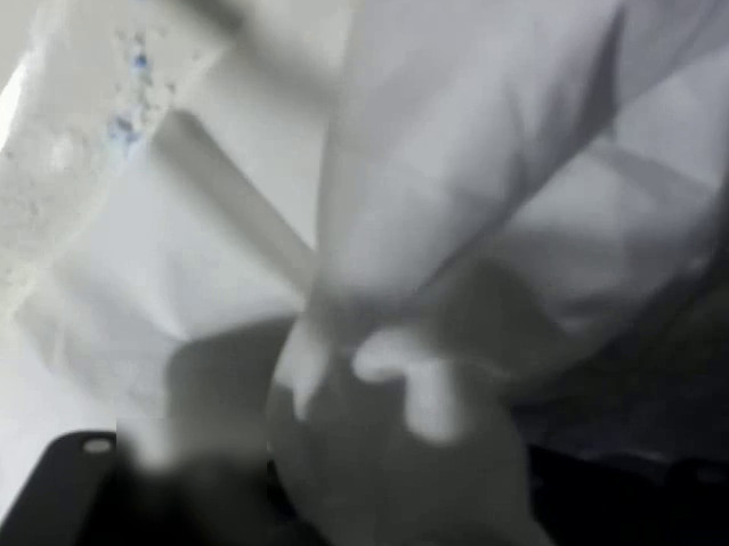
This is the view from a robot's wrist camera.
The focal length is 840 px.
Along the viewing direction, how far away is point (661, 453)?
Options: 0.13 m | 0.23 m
0.13 m
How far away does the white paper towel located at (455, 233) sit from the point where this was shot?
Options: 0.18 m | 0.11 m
0.11 m
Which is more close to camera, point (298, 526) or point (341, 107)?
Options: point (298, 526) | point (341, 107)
point (298, 526)
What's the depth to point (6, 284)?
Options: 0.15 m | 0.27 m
0.15 m
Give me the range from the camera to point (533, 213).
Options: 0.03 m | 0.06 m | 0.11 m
0.11 m
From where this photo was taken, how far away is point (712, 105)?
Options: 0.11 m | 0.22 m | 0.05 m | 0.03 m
0.11 m
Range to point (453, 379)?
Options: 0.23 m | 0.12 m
0.12 m
